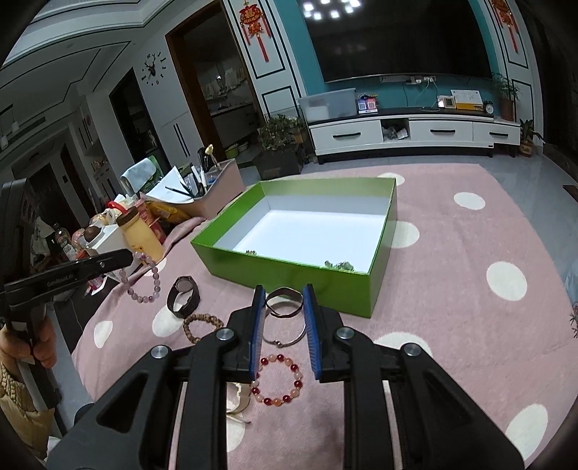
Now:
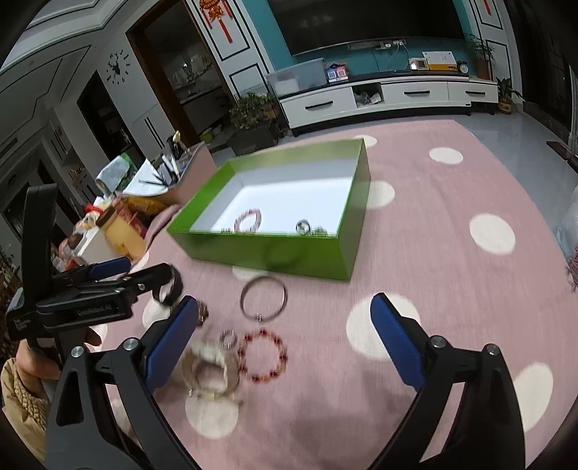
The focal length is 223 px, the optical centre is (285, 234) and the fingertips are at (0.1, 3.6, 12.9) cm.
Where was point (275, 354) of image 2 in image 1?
[291, 379]
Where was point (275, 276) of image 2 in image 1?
[297, 304]
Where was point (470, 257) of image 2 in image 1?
[484, 302]
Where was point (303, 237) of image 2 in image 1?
[329, 269]
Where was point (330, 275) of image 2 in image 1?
[352, 309]
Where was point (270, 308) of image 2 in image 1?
[290, 335]
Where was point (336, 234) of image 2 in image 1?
[366, 272]
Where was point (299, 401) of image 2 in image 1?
[310, 427]
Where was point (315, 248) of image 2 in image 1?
[340, 282]
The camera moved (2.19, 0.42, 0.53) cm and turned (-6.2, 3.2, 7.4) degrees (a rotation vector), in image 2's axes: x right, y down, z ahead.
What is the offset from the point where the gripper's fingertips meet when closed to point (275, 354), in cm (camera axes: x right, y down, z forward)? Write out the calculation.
In image 1: (291, 379)
Lens distortion: too large to triangulate
Depth by eye: about 20.2 cm
Right of the camera: about -1.0 cm
Down from the camera: about 12.1 cm
From the fingertips = (right, down, depth) - fingertips = (-1.0, 12.1, 20.2) - (0.1, 3.6, 12.9) = (-1.1, 8.5, 7.3) cm
Between the fingers? no
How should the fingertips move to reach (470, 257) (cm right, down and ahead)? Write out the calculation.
In image 1: (484, 302)
Lens distortion: too large to triangulate
Depth by eye: about 18.5 cm
Right of the camera: about 20.8 cm
Down from the camera: about 2.6 cm
From the fingertips = (right, down, depth) - fingertips = (20.8, 2.6, 18.5) - (0.1, 3.6, 12.9) = (20.7, -1.0, 5.6) cm
Between the fingers? no
